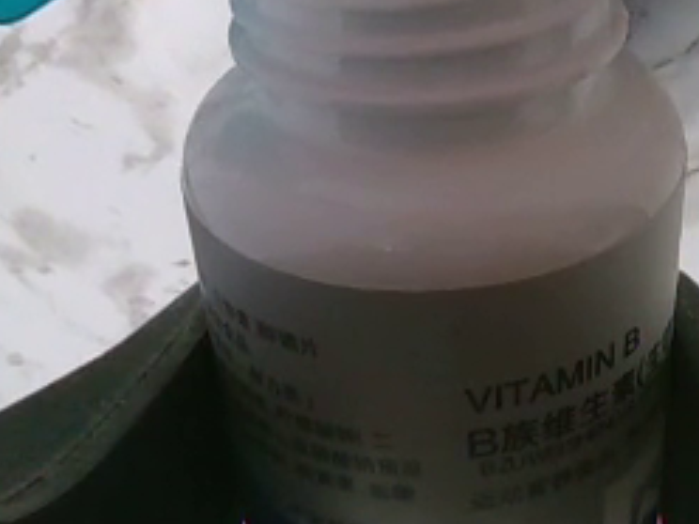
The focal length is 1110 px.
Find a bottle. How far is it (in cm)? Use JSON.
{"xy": [438, 159], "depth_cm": 9.3}
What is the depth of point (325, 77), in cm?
9.2
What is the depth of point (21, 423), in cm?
8.8
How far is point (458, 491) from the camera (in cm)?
10.4
